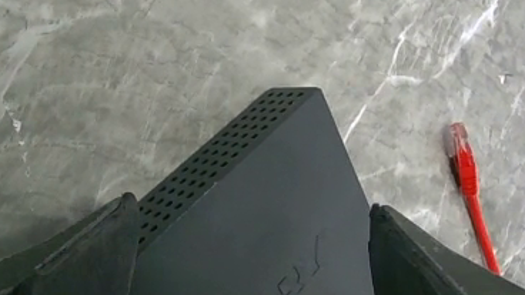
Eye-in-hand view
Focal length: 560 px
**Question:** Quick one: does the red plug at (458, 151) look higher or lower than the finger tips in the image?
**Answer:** higher

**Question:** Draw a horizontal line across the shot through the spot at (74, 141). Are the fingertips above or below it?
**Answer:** below

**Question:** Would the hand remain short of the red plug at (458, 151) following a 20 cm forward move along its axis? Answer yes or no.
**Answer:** no

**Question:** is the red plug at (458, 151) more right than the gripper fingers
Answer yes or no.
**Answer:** yes

